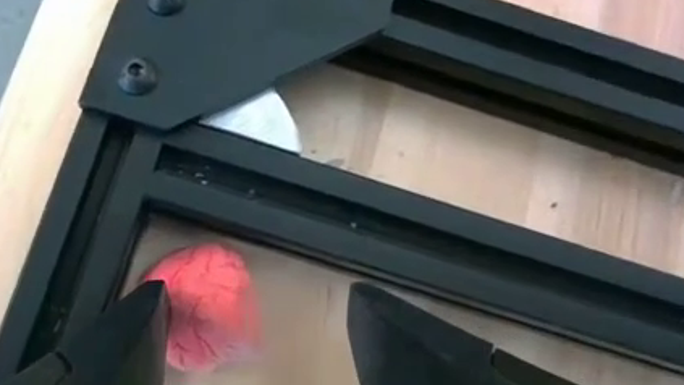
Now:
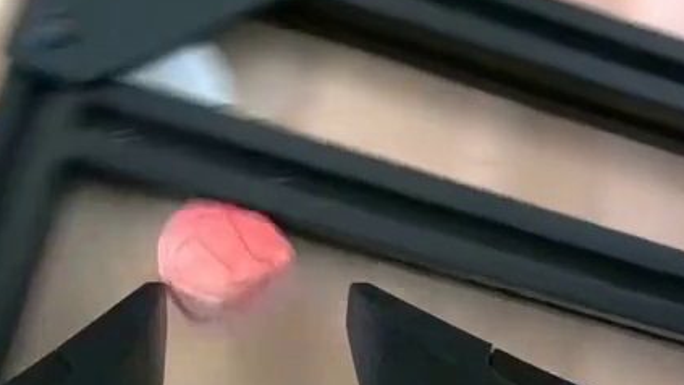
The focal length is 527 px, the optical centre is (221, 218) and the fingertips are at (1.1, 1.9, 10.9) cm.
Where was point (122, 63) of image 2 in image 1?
[200, 112]
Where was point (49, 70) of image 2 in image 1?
[130, 116]
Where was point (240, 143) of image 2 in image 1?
[308, 184]
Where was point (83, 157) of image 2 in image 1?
[159, 199]
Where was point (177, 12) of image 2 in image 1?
[255, 60]
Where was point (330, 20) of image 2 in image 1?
[403, 64]
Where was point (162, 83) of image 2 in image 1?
[237, 128]
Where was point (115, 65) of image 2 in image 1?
[194, 114]
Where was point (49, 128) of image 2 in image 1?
[128, 170]
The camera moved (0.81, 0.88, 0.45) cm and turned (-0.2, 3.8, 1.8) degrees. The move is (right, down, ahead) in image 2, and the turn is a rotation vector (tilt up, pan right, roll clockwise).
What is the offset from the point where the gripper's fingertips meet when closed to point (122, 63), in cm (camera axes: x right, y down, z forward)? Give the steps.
Same point in image 1: (200, 112)
Lens distortion: small
Corrected for the turn = (200, 112) rotated by (0.2, -3.8, -1.8) degrees = (161, 111)
Parallax in y = 111 − 63 = 48 px
Pixels from centre = 111 − 218 = -107 px
Depth = (focal length × move down − pixels from centre × move ahead) ÷ parallax = (527 × 0.88 − (-107) × 0.45) ÷ 48 = (463.76 − (-48.15)) ÷ 48 = 511.91 ÷ 48 = 10.7 cm
Right of the camera = (x − centre x) × depth ÷ focal length = (122 − 221) × 10.7 ÷ 527 = -2.0 cm
Down from the camera = (y − centre y) × depth ÷ focal length = (63 − 218) × 10.7 ÷ 527 = -3.1 cm
From the fingertips = (right, down, depth) − fingertips = (-2.0, -3.1, 10.7) − (1.1, 1.9, 10.9) = (-3.1, -5.0, -0.2) cm
Between the fingers? no
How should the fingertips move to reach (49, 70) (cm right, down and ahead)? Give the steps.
Same point in image 1: (130, 116)
Lens distortion: small
Corrected for the turn = (130, 116) rotated by (0.2, -3.8, -1.8) degrees = (90, 116)
Parallax in y = 116 − 70 = 46 px
Pixels from centre = 116 − 218 = -102 px
Depth = (focal length × move down − pixels from centre × move ahead) ÷ parallax = (527 × 0.88 − (-102) × 0.45) ÷ 46 = (463.76 − (-45.9)) ÷ 46 = 509.66 ÷ 46 = 11.1 cm
Right of the camera = (x − centre x) × depth ÷ focal length = (49 − 221) × 11.1 ÷ 527 = -3.6 cm
Down from the camera = (y − centre y) × depth ÷ focal length = (70 − 218) × 11.1 ÷ 527 = -3.1 cm
From the fingertips = (right, down, depth) − fingertips = (-3.6, -3.1, 11.1) − (1.1, 1.9, 10.9) = (-4.7, -5.0, 0.2) cm
Between the fingers? no
